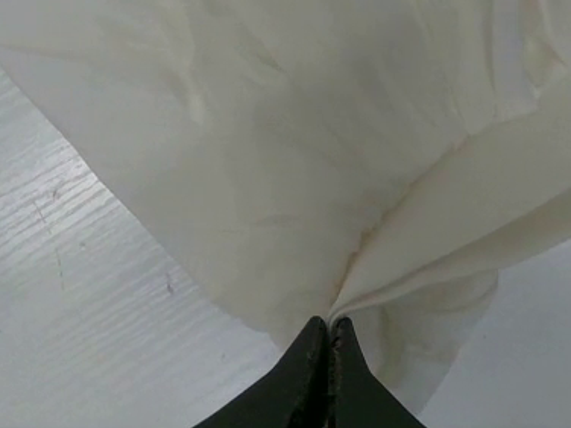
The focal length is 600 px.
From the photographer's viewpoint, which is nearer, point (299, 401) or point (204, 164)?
point (299, 401)

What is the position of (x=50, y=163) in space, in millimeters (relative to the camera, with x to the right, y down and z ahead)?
(-84, -18, 228)

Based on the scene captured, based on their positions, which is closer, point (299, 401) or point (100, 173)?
point (299, 401)

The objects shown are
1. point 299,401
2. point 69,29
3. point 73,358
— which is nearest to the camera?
point 299,401

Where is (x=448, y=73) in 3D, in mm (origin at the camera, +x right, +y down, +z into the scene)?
(59, -51, 215)

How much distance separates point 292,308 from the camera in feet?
0.776

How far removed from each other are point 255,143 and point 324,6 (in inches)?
2.08

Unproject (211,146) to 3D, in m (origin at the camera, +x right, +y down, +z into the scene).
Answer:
(-0.026, -0.024, 0.225)

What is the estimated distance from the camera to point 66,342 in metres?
0.243

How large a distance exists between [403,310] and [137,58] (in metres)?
0.135

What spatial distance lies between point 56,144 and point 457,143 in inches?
5.81

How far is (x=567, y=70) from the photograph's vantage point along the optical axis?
214mm

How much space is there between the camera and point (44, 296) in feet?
0.784

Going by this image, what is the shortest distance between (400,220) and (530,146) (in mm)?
57

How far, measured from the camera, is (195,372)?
249 millimetres

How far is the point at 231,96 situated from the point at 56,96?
6.1 centimetres

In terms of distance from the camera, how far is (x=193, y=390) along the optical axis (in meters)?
0.251

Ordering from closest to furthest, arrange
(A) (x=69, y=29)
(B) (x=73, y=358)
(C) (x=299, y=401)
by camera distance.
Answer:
(C) (x=299, y=401) < (A) (x=69, y=29) < (B) (x=73, y=358)

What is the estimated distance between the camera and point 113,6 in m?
0.215

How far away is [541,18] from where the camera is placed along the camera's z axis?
21.0 cm

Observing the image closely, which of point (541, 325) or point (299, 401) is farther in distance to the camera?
point (541, 325)

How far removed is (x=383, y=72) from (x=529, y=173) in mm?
68

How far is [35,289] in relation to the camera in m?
0.238
